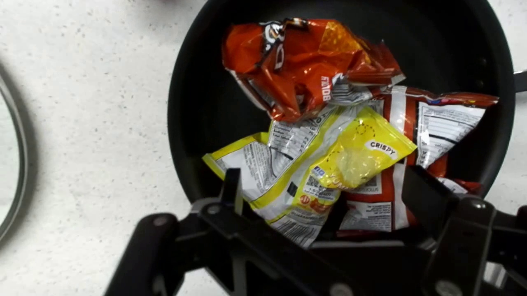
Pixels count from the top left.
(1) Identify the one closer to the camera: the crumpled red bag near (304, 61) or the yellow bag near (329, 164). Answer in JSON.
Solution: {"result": "crumpled red bag"}
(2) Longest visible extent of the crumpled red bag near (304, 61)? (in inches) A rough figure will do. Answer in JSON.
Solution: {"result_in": 5}
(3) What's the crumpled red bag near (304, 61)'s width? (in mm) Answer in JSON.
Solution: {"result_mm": 64}
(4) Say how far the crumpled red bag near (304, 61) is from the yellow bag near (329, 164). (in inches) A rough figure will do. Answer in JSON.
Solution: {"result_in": 3}
